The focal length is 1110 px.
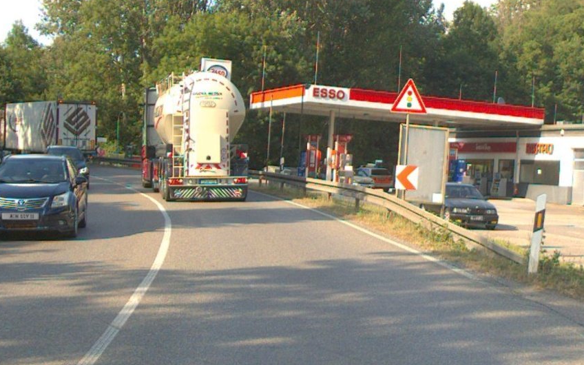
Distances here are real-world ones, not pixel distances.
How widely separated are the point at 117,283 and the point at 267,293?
207 cm

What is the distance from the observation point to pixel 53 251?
18.0m

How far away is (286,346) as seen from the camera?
9009 millimetres

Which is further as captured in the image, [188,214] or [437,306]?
[188,214]

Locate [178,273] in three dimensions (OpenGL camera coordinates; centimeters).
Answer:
(-148, -113, -1463)

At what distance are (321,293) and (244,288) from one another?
3.31ft

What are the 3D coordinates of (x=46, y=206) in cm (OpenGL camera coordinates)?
(-448, -41, -2059)

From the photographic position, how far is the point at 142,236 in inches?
828

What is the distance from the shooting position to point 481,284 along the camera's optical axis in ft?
43.6

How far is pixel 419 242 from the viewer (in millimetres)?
18966

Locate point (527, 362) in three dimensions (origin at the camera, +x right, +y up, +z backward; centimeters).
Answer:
(178, -130, -838)

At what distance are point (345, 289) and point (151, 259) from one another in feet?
14.9

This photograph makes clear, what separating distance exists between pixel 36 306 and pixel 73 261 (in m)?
4.99

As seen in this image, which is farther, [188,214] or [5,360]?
[188,214]

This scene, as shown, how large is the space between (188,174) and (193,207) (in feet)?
8.13

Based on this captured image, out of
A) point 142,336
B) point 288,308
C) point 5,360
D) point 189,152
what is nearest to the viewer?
point 5,360

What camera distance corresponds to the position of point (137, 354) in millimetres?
8696

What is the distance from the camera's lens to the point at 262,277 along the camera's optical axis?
14.1 metres

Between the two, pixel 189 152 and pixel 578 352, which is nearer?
pixel 578 352

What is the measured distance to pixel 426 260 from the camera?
1597 cm

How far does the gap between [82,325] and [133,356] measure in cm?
164

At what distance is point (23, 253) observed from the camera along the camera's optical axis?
57.1 ft

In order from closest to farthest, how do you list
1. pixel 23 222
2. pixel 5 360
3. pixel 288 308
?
pixel 5 360 → pixel 288 308 → pixel 23 222
